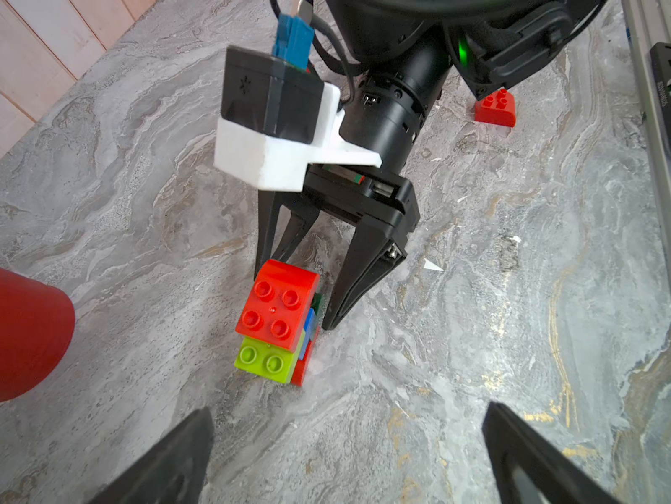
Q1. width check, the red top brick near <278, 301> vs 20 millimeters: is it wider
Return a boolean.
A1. True

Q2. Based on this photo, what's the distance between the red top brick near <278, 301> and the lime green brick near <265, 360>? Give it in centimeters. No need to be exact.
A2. Roughly 3 centimeters.

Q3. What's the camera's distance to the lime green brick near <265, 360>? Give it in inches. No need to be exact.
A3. 6 inches or so.

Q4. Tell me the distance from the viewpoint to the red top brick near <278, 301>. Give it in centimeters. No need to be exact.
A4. The red top brick near <278, 301> sits about 16 centimeters away.

